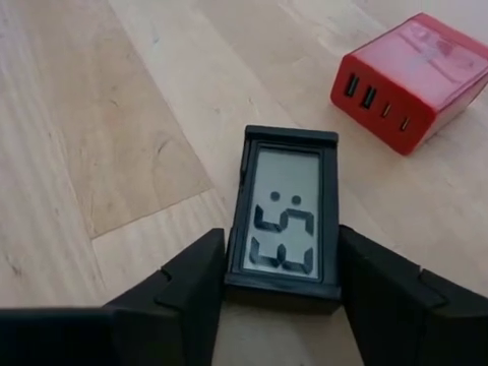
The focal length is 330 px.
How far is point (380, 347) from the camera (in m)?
0.074
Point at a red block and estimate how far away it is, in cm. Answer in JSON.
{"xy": [417, 79], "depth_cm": 12.8}
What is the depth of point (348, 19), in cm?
19.9
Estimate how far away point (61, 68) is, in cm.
15.9
